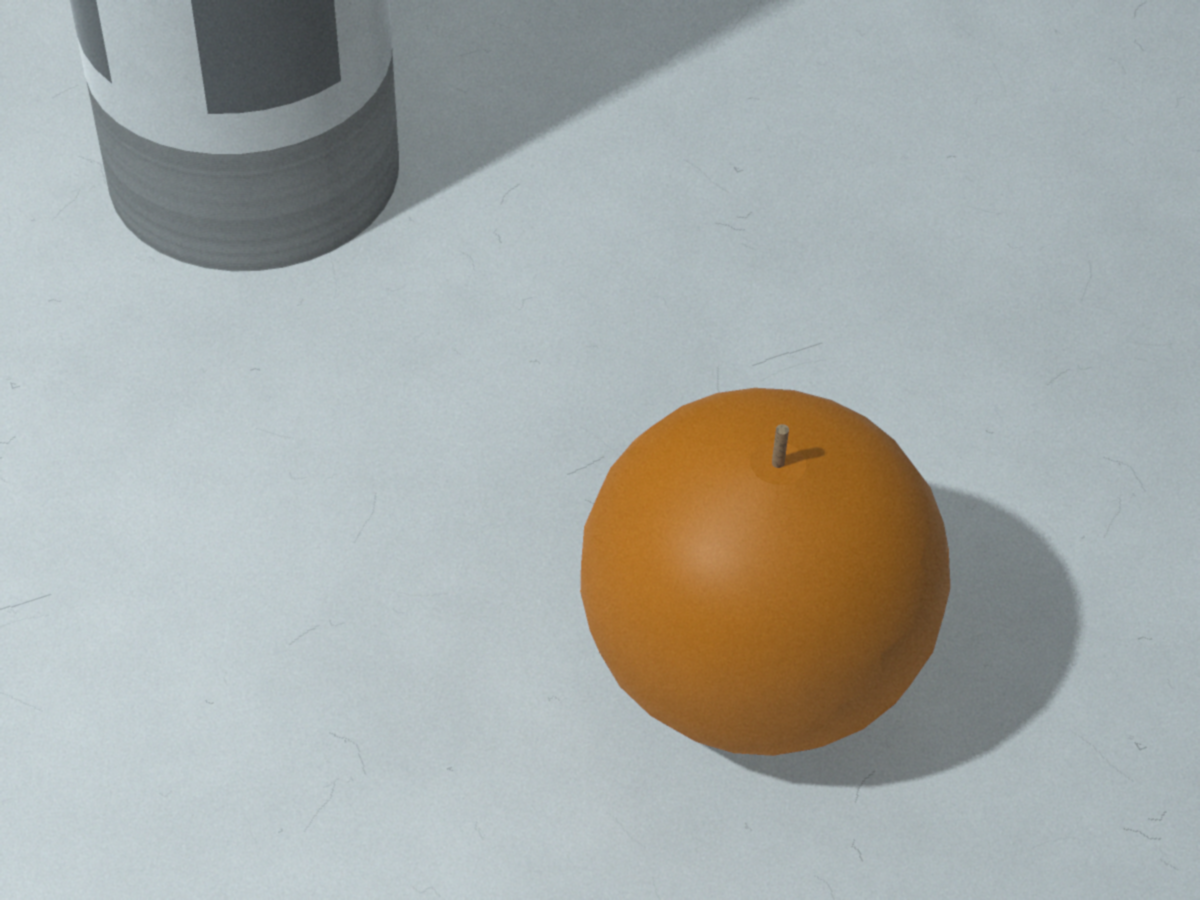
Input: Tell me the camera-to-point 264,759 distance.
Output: 474 mm
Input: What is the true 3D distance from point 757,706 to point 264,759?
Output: 109 mm
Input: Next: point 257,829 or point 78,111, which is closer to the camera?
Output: point 257,829
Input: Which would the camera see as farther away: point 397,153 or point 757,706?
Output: point 397,153
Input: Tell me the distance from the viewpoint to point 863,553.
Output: 432 mm
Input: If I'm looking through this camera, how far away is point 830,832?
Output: 466 mm
